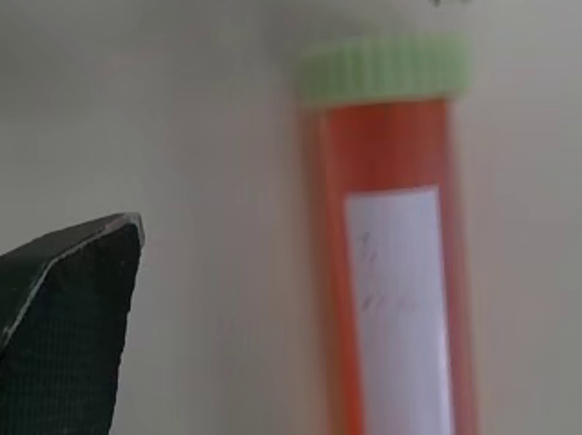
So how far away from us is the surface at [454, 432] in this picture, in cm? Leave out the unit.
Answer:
14.6
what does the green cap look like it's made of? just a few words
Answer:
plastic
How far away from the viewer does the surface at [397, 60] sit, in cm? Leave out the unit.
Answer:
13.7
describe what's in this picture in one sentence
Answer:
a blurry view of a red tube with a green cap and a white label on a pale grey surface, with a dark gripper finger at the left edge.
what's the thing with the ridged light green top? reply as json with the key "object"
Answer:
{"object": "capped tube"}
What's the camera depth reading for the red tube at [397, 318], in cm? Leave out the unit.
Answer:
14.2
